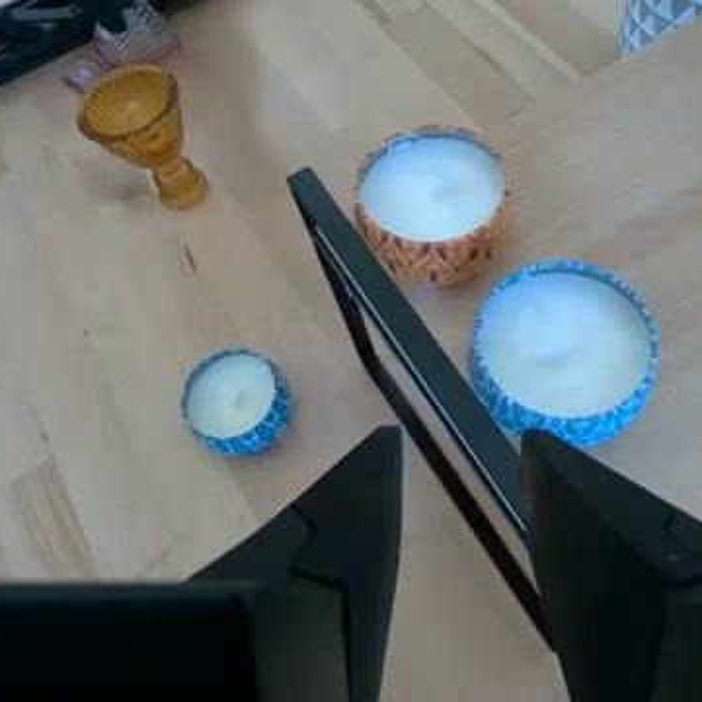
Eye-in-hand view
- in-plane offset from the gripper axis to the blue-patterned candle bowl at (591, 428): right by 4.7 cm, down by 3.8 cm
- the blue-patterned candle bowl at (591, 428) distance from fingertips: 10.1 cm
